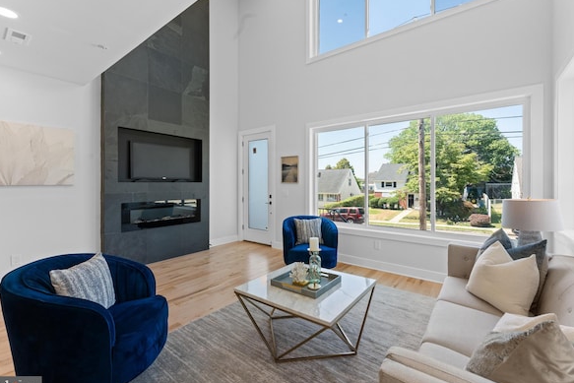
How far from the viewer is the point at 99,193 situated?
12.6 feet

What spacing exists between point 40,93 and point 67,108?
0.29m

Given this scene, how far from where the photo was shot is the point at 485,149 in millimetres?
3324

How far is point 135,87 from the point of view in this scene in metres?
4.09

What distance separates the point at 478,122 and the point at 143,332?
403cm

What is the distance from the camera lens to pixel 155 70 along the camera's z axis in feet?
14.2

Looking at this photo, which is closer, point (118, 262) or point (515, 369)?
point (515, 369)

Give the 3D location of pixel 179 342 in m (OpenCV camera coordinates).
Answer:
(-0.85, 1.19, 2.17)

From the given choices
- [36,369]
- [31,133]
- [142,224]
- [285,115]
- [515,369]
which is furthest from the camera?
[285,115]

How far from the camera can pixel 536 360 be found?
0.89 metres

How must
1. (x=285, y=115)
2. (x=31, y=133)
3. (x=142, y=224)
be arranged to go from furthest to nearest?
(x=285, y=115) > (x=142, y=224) > (x=31, y=133)

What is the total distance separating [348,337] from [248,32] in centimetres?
576

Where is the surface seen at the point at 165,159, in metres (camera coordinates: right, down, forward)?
(-2.01, -0.53, 4.54)

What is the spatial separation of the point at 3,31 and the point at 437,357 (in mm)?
3935

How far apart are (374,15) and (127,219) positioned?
4.88 metres

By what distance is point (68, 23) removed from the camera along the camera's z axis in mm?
2196

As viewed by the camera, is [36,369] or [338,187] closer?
[36,369]

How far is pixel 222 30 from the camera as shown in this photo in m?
5.50

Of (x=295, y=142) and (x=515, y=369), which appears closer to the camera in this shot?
(x=515, y=369)

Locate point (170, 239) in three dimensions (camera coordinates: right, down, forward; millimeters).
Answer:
(-1934, 800, 4556)

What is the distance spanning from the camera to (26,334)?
1.37 meters

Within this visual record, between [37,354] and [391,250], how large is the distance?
3.71m

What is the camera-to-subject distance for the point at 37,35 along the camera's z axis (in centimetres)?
239
